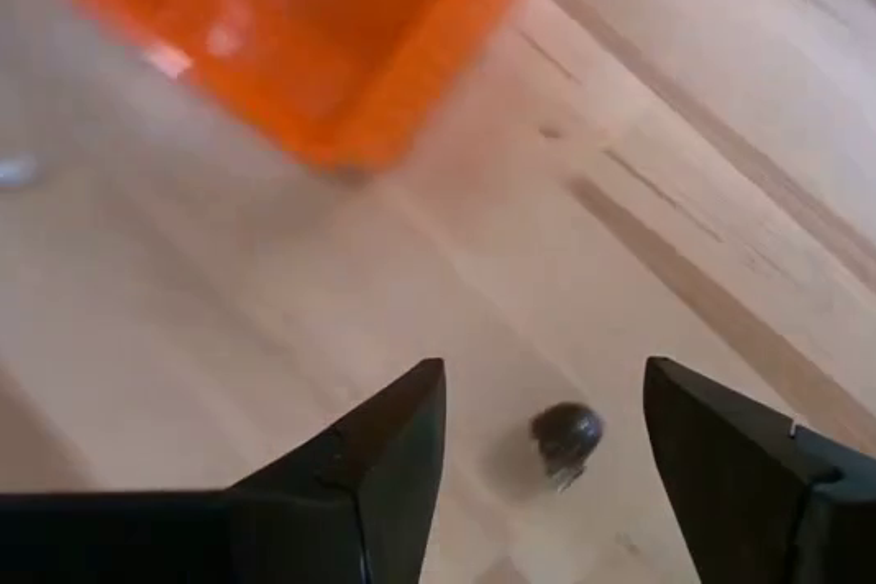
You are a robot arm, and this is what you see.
Query: What does the small dark trinket measure across, in m? Just the number.
Result: 0.021
Query: depth from camera for the small dark trinket
In m, please. Just the number.
Result: 0.164
